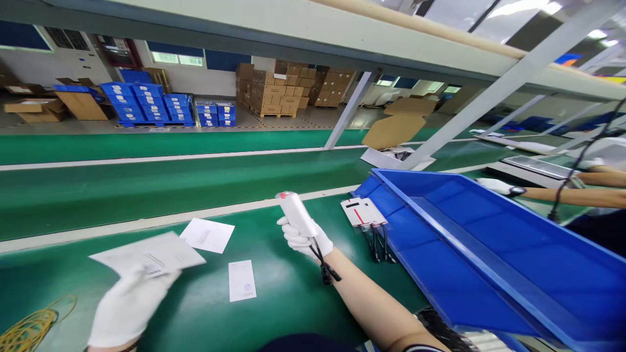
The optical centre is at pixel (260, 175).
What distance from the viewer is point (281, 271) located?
371 mm

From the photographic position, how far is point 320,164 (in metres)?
0.911

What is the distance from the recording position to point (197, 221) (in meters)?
0.460

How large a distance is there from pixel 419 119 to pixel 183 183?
127.5cm

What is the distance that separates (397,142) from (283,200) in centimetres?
97.2

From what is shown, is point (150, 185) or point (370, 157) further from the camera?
point (370, 157)

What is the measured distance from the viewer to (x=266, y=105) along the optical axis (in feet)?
11.502

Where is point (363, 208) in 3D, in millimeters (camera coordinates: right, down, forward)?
(344, 148, 513)

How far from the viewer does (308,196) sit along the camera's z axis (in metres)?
0.617

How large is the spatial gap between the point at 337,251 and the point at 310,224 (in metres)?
0.112

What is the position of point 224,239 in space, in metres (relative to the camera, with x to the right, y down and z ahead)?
(-0.101, 0.234, 0.421)

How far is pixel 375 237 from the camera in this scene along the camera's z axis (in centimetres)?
45.0

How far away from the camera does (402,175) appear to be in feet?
1.779

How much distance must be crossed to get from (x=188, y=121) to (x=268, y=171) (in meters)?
2.880

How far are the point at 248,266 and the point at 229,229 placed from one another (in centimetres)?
13.0

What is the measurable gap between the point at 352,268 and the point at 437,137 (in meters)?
0.630

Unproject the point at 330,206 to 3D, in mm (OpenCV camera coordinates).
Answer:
(259, 156, 572)

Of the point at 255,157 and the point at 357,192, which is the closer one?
the point at 357,192

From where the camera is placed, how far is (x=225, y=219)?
475mm

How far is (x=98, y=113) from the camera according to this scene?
2.456 metres
